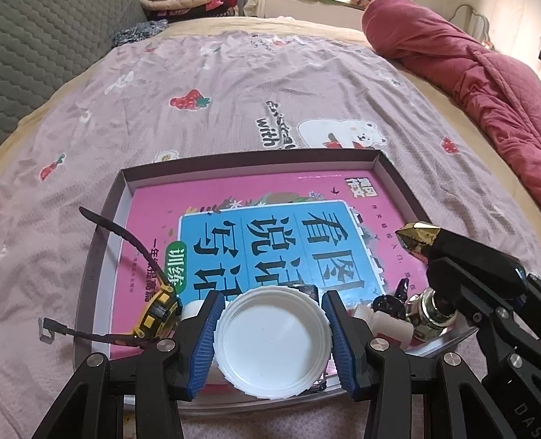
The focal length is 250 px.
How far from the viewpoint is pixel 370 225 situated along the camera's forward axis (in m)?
0.24

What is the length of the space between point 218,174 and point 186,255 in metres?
0.10

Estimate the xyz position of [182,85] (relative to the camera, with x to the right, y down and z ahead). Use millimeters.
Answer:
(-174, -269, 425)

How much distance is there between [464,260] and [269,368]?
10.8 centimetres

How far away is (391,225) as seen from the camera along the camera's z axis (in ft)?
0.78

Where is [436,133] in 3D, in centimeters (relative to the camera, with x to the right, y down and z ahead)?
(32.5, -17.5, 39.3)

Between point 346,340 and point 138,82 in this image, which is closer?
point 346,340

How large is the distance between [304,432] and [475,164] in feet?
1.70

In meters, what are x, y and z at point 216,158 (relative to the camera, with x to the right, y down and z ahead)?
(-0.056, -0.064, 0.254)

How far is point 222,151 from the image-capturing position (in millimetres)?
313

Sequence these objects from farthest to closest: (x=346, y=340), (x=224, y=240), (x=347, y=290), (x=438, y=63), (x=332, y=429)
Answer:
(x=438, y=63)
(x=224, y=240)
(x=347, y=290)
(x=332, y=429)
(x=346, y=340)

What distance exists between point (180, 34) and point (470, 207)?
1230 millimetres

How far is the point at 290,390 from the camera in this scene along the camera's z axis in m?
0.08

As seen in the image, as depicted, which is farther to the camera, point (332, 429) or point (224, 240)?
point (224, 240)

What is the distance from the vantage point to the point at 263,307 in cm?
10.6

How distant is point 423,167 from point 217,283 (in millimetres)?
324

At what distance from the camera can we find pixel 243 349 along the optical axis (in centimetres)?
9.6

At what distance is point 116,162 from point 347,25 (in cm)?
295.5

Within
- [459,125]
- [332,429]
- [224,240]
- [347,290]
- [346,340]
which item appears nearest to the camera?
[346,340]

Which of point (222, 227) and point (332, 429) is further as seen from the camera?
point (222, 227)

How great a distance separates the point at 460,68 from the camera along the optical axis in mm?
538

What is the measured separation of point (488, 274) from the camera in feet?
0.28

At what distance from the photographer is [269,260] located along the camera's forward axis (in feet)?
0.68
